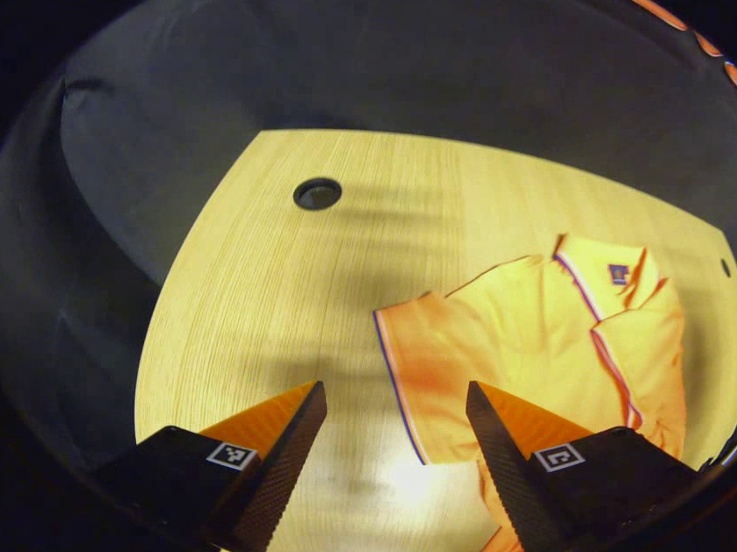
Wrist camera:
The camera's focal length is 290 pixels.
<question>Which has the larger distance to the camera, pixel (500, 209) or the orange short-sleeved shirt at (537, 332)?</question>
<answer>pixel (500, 209)</answer>
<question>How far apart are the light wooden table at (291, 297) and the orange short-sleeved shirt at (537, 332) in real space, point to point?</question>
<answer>26.0 centimeters</answer>
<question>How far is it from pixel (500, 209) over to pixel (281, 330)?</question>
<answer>30.0 centimeters</answer>
